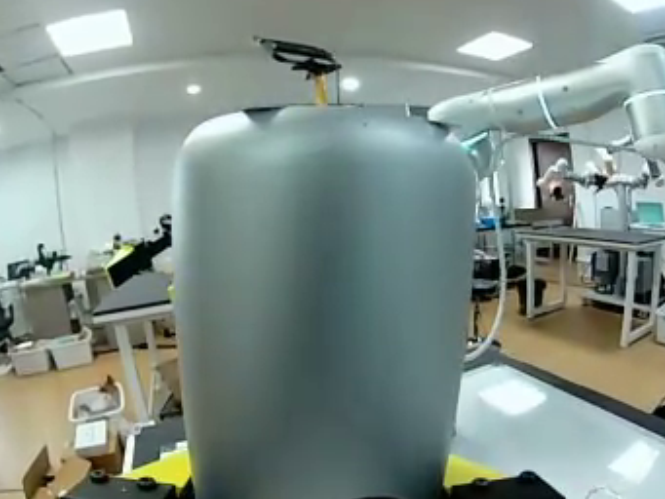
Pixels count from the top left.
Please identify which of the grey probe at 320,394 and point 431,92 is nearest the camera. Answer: the grey probe at 320,394
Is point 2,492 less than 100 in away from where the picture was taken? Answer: yes
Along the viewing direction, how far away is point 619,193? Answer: around 3194 mm
